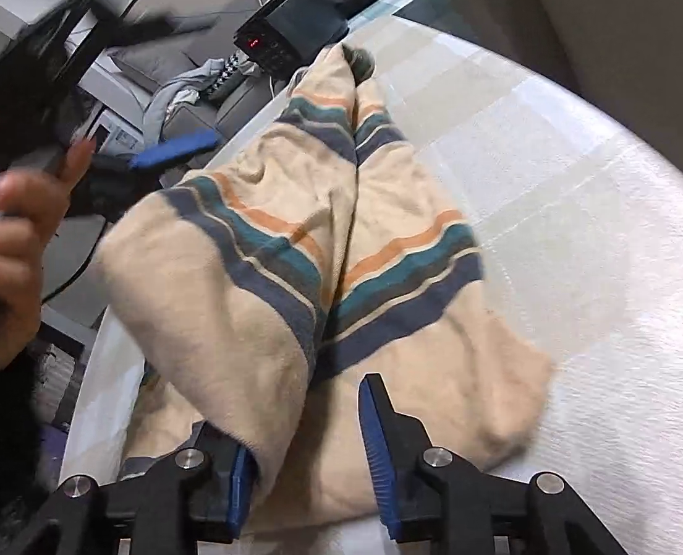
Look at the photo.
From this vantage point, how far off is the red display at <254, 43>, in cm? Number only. 90.4
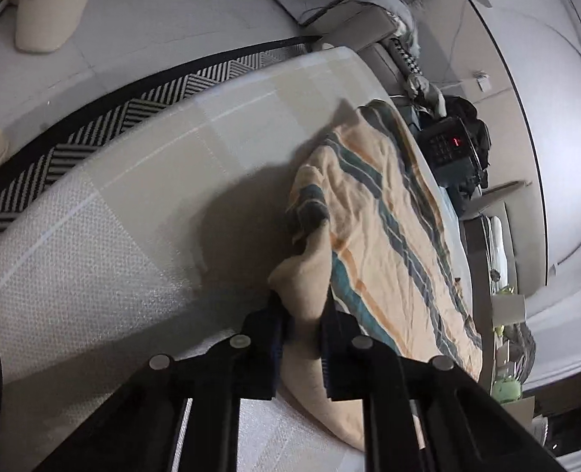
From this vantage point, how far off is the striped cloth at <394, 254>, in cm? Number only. 23.6
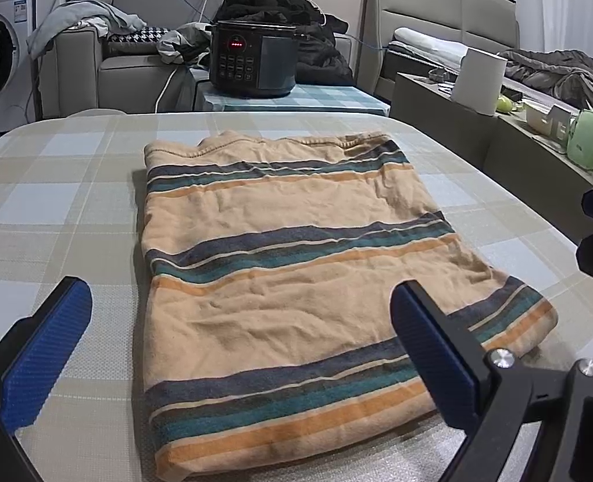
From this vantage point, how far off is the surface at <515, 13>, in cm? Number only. 289.5
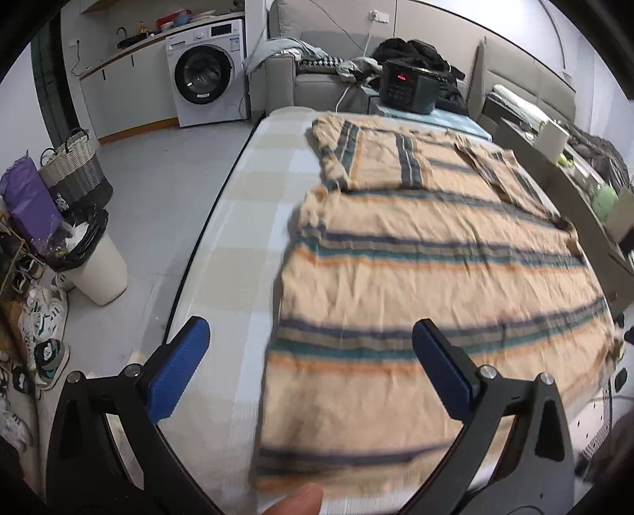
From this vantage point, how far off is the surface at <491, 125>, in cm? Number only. 176.4
